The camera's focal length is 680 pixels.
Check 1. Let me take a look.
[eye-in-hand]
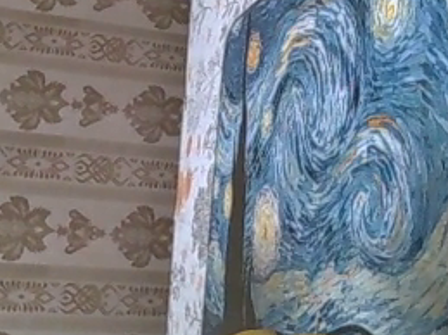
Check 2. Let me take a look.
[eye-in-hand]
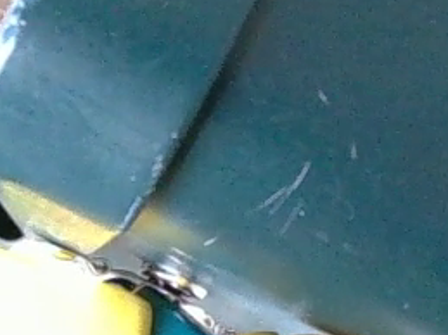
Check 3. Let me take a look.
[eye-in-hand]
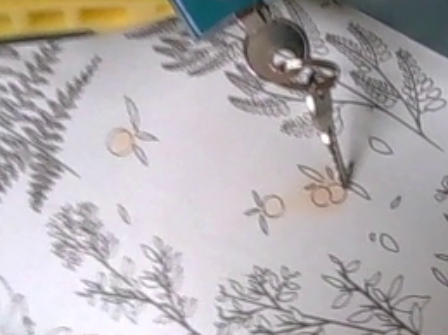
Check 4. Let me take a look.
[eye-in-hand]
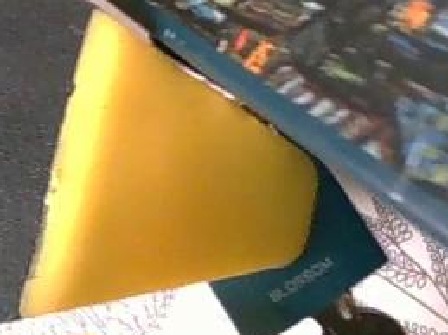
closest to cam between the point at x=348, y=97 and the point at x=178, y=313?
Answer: The point at x=348, y=97
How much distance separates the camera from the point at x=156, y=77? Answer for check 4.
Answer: 76 millimeters
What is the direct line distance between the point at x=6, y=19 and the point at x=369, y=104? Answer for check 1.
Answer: 724 millimeters
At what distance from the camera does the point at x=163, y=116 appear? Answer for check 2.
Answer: 56 millimeters
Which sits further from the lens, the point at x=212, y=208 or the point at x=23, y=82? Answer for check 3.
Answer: The point at x=23, y=82
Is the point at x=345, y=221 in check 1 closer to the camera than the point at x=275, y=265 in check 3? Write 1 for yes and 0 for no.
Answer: 1
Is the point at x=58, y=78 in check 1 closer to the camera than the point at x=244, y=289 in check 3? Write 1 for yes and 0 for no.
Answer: 0
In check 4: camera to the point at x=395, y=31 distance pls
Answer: 63 millimeters
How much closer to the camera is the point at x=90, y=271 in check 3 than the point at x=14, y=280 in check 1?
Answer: 556 millimeters
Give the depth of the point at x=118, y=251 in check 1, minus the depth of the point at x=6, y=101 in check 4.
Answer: 702 millimeters
